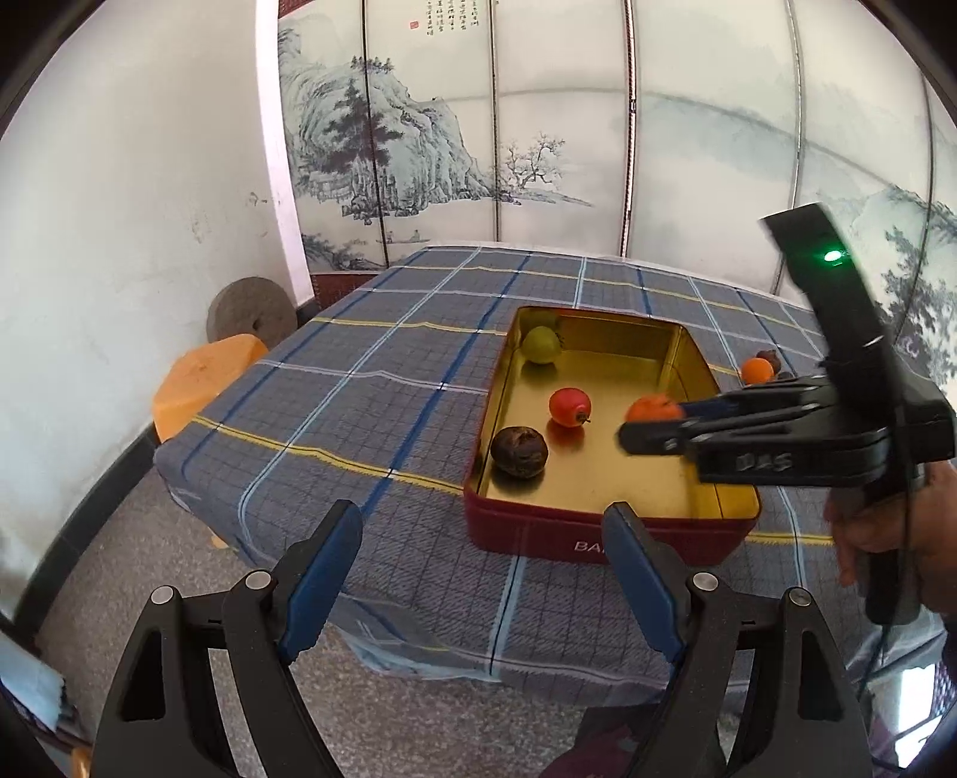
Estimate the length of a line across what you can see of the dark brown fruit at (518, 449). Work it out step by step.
Actual span ≈ 3.4 cm
Edges: (511, 475), (526, 426)
Span in pixels = √((526 - 511)² + (475 - 426)²) = 51 px
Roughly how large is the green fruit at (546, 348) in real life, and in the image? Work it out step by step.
Actual span ≈ 3.6 cm
Edges: (525, 336), (558, 355)
Span in pixels = √((558 - 525)² + (355 - 336)²) = 38 px
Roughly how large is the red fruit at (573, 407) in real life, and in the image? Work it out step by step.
Actual span ≈ 3.3 cm
Edges: (549, 407), (591, 407)
Span in pixels = 591 - 549 = 42 px
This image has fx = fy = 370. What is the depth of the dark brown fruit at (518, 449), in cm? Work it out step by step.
Depth = focal length × actual span / span in pixels = 370 × 3.4 / 51 = 24.7 cm
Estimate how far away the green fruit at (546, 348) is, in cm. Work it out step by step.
Depth = focal length × actual span / span in pixels = 370 × 3.6 / 38 = 35.1 cm
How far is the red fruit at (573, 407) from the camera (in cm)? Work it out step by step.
Depth = focal length × actual span / span in pixels = 370 × 3.3 / 42 = 29.1 cm
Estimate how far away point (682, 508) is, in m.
0.224
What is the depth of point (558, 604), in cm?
18.1
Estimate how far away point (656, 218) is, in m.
0.843
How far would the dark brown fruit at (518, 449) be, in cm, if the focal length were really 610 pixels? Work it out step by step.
Depth = focal length × actual span / span in pixels = 610 × 3.4 / 51 = 40.7 cm
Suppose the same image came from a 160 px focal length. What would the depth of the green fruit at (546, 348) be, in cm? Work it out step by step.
Depth = focal length × actual span / span in pixels = 160 × 3.6 / 38 = 15.2 cm
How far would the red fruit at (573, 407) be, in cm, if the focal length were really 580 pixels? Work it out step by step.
Depth = focal length × actual span / span in pixels = 580 × 3.3 / 42 = 45.6 cm
